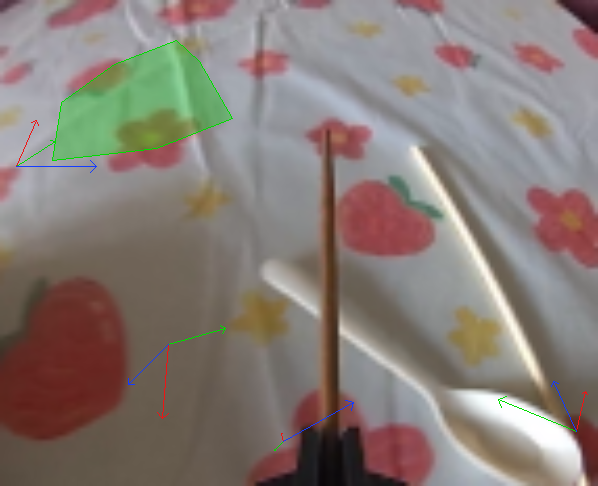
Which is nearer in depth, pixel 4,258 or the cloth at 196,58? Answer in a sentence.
Pixel 4,258 is nearer.

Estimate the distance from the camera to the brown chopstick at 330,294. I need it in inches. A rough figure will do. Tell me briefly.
Depth: 6 inches.

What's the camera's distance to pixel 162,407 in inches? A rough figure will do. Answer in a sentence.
The depth is 7 inches.

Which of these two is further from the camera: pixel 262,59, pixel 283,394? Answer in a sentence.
Pixel 262,59 sits farther back.

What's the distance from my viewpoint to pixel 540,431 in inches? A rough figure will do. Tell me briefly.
6 inches.

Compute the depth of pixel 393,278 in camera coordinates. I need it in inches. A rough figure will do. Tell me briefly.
Approximately 8 inches.

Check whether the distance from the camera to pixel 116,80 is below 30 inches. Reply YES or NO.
YES

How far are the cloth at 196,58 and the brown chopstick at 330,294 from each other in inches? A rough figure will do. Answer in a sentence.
I'd say 10 inches.

